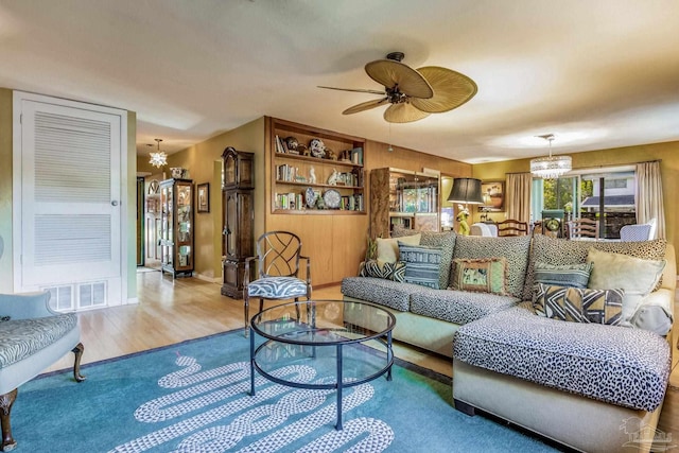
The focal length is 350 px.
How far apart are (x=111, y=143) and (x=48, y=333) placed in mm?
3060

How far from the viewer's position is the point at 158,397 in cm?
200

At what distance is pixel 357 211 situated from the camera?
18.9 ft

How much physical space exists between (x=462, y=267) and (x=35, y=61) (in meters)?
3.93

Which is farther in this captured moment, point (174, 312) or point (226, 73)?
point (174, 312)

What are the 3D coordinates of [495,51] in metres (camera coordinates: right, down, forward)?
(1.23, -1.37, 2.76)

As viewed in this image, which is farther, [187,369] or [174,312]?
[174,312]

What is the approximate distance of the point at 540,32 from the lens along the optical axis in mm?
2469

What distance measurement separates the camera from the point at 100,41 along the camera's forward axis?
259 centimetres

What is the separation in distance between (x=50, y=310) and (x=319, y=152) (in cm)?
377

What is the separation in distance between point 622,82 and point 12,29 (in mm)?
5063

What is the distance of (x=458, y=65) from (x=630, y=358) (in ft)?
8.19

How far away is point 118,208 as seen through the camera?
4238mm

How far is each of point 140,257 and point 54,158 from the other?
4683 mm

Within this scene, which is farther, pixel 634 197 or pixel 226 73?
pixel 634 197

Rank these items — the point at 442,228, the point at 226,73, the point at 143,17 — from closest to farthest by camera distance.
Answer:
the point at 143,17 < the point at 226,73 < the point at 442,228

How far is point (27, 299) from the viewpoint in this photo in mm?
2064

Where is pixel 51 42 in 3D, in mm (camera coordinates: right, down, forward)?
(-2148, -1369, 2621)

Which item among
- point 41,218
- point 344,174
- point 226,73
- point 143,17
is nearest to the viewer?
point 143,17

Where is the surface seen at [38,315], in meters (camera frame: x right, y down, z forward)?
(-1.78, 0.53, 2.08)

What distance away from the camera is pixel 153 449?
5.11 feet

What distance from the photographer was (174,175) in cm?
650

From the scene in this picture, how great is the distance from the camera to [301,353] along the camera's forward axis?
238 centimetres
